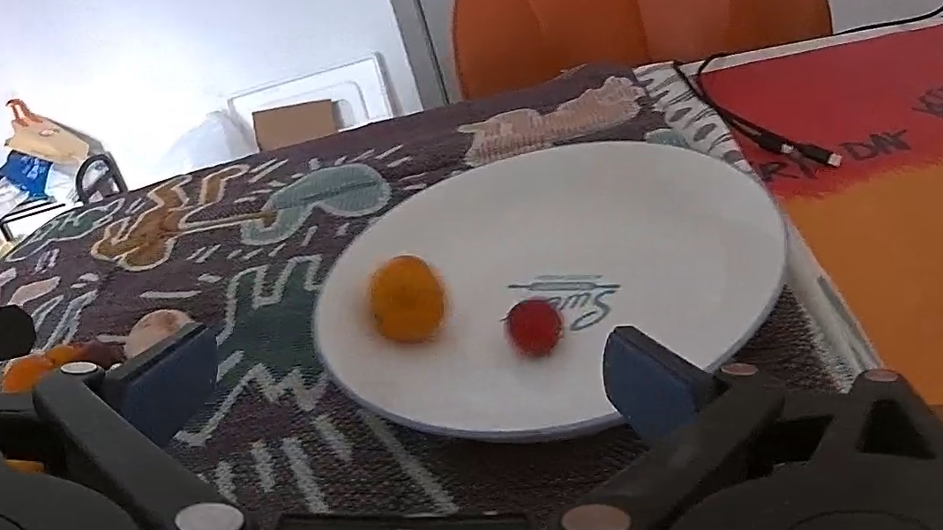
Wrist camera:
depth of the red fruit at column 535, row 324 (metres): 0.261
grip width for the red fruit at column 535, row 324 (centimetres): 2.2
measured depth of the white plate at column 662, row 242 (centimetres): 29.5
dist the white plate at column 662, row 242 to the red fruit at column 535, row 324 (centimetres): 8.3
